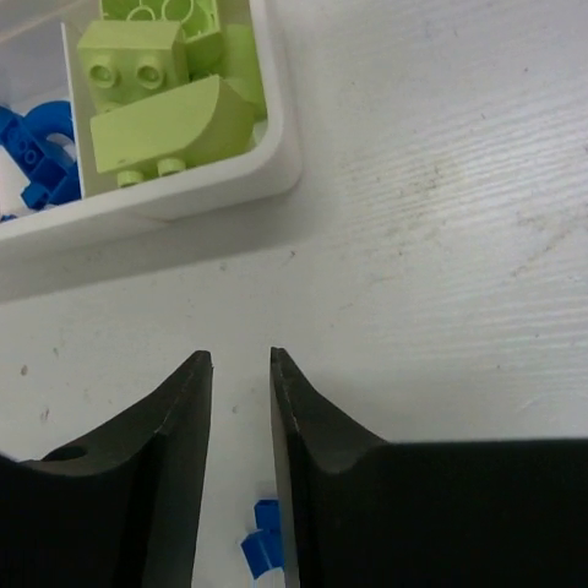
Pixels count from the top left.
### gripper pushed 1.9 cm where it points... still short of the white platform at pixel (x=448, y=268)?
yes

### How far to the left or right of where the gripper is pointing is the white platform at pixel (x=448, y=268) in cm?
right: 7.8 cm

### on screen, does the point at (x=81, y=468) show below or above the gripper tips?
below

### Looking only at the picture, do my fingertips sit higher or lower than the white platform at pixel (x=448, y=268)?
lower

